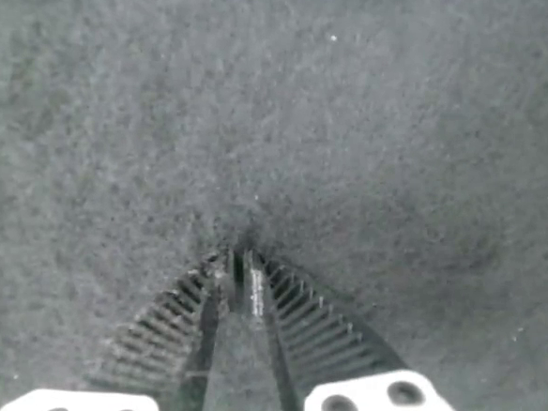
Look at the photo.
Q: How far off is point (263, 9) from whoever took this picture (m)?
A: Looks like 0.10 metres.
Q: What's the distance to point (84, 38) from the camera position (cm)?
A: That's 10 centimetres.
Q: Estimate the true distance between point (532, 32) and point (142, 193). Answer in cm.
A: 10 centimetres or so.
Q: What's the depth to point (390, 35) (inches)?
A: It's roughly 4 inches from the lens.
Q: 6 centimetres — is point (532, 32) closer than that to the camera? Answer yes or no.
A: no
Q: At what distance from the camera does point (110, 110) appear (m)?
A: Around 0.10 metres.
